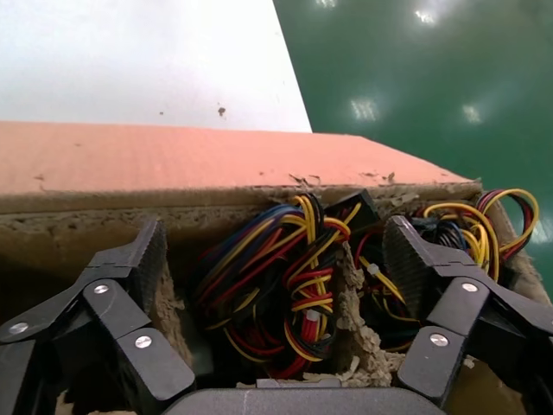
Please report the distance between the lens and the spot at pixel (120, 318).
9.0 cm
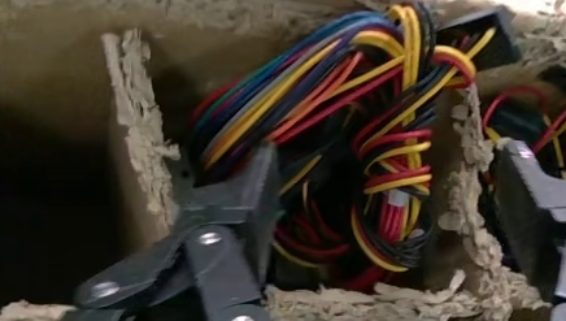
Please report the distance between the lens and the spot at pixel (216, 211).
12.6 cm
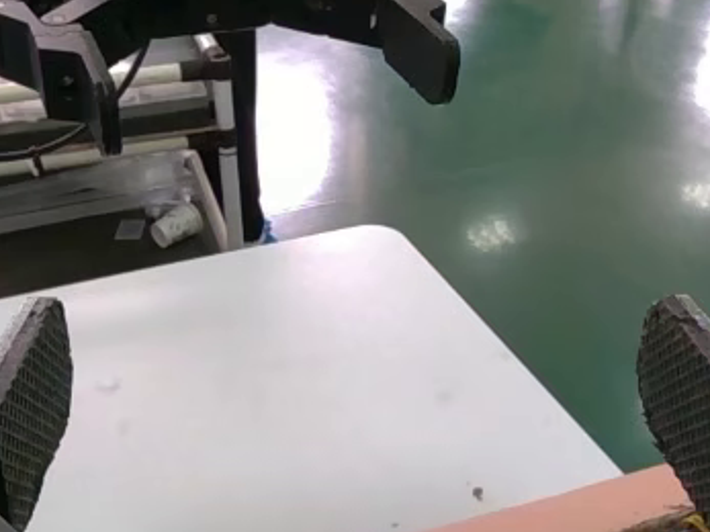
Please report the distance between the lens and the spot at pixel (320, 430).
89.7 cm
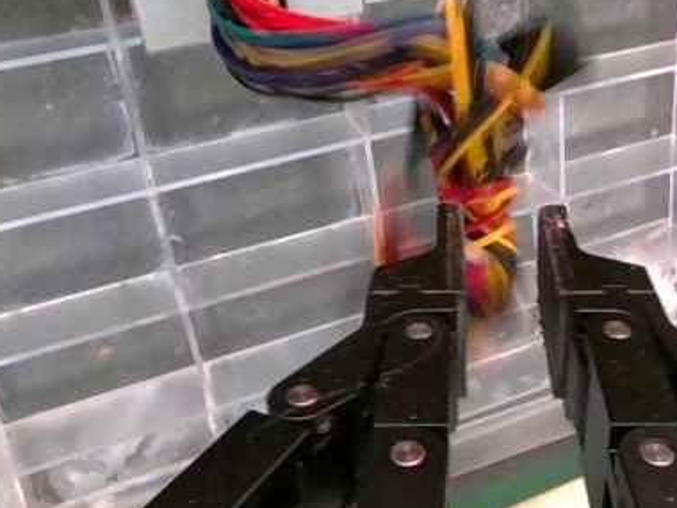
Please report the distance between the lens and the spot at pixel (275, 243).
51.5 cm
